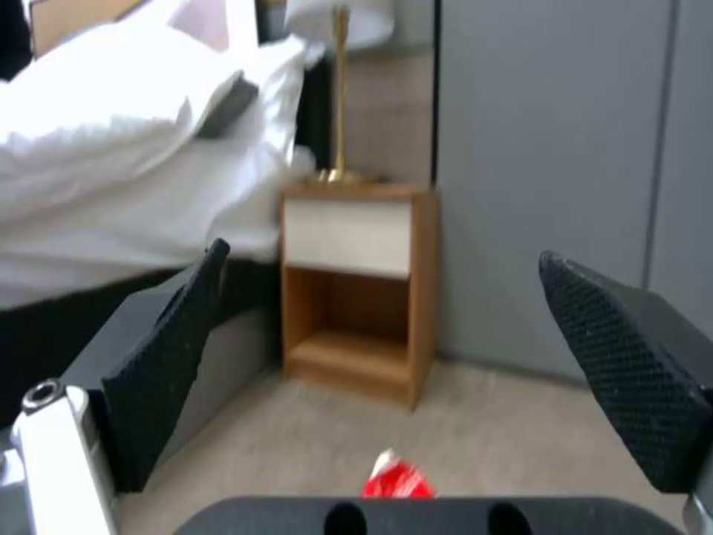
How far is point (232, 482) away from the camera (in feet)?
2.214

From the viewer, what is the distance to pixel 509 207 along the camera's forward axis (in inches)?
40.52

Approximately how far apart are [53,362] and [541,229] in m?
1.101

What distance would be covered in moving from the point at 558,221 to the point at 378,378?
1.916 feet

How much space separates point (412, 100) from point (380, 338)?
55.8 centimetres

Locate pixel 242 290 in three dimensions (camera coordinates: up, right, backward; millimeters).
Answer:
(-47, -308, -949)

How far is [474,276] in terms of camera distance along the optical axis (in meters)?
1.097

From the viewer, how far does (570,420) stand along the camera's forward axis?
2.824 feet

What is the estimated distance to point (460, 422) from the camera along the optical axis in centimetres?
85.2

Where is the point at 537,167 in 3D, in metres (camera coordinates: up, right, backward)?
(0.202, 0.487, -0.986)

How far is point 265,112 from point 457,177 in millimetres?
584

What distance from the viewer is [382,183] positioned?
116.4 centimetres

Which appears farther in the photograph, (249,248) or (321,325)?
(321,325)

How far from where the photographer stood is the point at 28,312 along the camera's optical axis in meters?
0.532

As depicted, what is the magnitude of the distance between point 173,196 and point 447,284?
787 mm

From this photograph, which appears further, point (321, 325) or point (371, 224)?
point (321, 325)

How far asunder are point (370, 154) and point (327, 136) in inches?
6.30

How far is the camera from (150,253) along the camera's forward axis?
667mm

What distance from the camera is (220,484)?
2.212 ft

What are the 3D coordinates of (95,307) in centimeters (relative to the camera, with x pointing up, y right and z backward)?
(-5.5, -45.7, -61.7)

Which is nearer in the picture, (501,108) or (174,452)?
(174,452)
